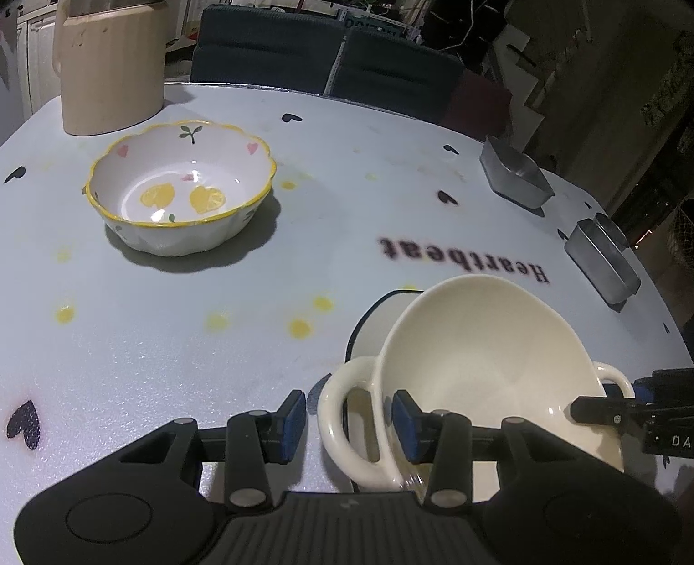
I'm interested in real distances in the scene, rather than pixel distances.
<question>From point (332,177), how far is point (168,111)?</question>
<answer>Estimated: 24.8cm.</answer>
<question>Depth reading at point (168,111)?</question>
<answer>36.2cm or so.</answer>
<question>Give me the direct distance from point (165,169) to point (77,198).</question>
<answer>Straight line: 9.0cm.</answer>
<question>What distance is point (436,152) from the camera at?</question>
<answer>48.6cm, roughly.</answer>
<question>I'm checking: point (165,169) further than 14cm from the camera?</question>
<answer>Yes</answer>
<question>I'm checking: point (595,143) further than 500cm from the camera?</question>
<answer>No</answer>
